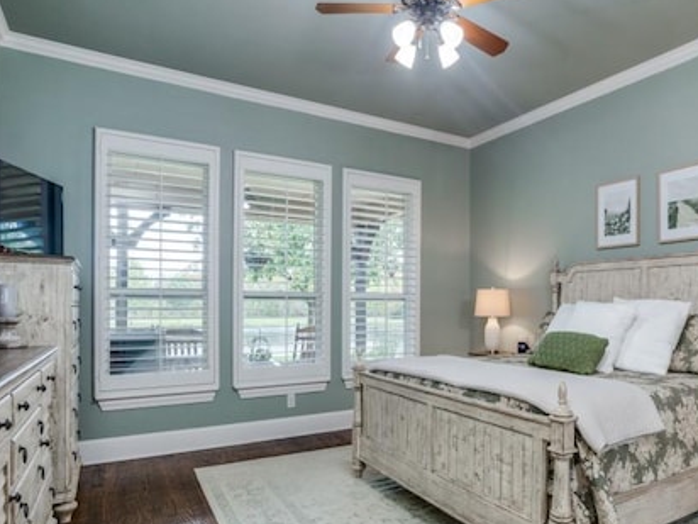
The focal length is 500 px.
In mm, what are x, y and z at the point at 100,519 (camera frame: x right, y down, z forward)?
(-1366, 1451, 2915)

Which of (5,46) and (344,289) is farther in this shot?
(344,289)

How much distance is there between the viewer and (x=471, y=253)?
5.57m

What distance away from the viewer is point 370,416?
3.28 m

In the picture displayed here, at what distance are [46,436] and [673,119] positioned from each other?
4310 mm

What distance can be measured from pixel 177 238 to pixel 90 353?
3.50 feet

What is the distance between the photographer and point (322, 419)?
15.3 ft

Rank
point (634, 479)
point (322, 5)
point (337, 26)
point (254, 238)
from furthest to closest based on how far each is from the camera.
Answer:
point (254, 238) → point (337, 26) → point (322, 5) → point (634, 479)

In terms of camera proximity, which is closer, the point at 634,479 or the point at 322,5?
the point at 634,479

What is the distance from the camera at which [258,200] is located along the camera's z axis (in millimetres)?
4631

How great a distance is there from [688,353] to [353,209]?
318cm

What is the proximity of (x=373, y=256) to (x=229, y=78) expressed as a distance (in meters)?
1.95

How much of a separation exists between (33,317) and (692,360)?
3.72m

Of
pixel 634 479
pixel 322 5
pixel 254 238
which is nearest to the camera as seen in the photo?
pixel 634 479

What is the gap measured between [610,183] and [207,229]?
10.9 feet

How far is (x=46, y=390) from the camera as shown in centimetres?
251

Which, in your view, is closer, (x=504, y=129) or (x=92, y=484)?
(x=92, y=484)

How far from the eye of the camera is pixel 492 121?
16.6 feet

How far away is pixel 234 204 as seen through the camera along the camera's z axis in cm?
451

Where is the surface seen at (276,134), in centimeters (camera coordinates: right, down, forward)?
(-60, -110, 475)

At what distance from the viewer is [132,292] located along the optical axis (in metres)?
4.14

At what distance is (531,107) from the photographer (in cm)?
466

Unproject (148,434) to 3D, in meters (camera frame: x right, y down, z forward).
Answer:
(-1.54, 1.37, 4.09)
